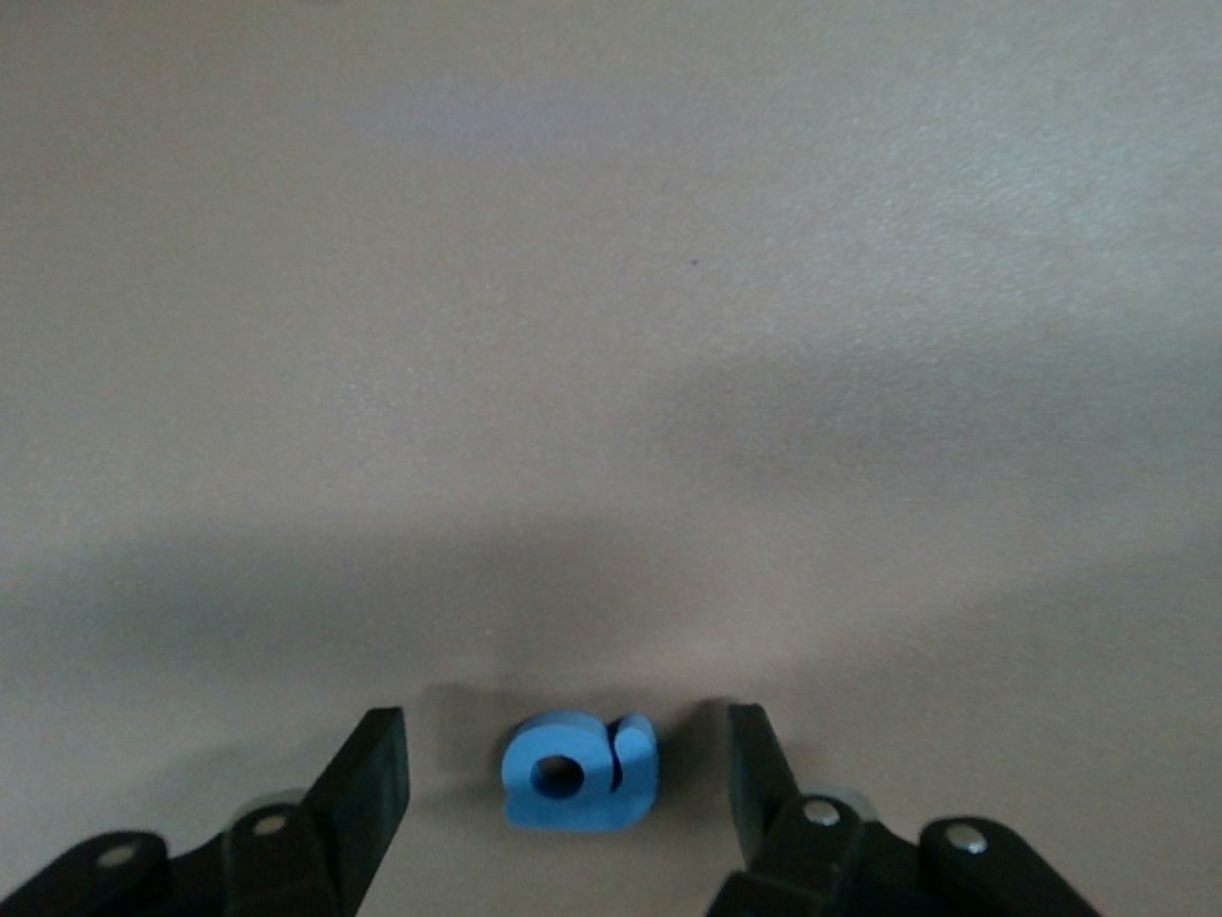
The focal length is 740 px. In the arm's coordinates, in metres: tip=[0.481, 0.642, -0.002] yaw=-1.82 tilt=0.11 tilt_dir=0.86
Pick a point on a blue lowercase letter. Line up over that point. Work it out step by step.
Blue lowercase letter: pixel (581, 774)
Going straight down, the gripper lands at: (566, 730)
Offset right in the image: about 0.003 m
Offset up in the image: about -0.009 m
Image right, in the arm's axes = (cos(yaw), sin(yaw)) = (cos(-1.82), sin(-1.82)) = (-0.247, -0.969)
Image up, in the arm's axes = (-sin(yaw), cos(yaw)) = (0.969, -0.247)
Move = offset right * image right + offset up * image up = 0.003 * (-0.247, -0.969) + (-0.009) * (0.969, -0.247) = (-0.009, -0.001) m
Target = tip + move = (0.481, 0.642) + (-0.009, -0.001) = (0.472, 0.641) m
Length of the move = sqrt((-0.009)^2 + (-0.001)^2) = 0.009 m
Lined up before moving (within 0.02 m)? 0.009 < 0.02, so yes
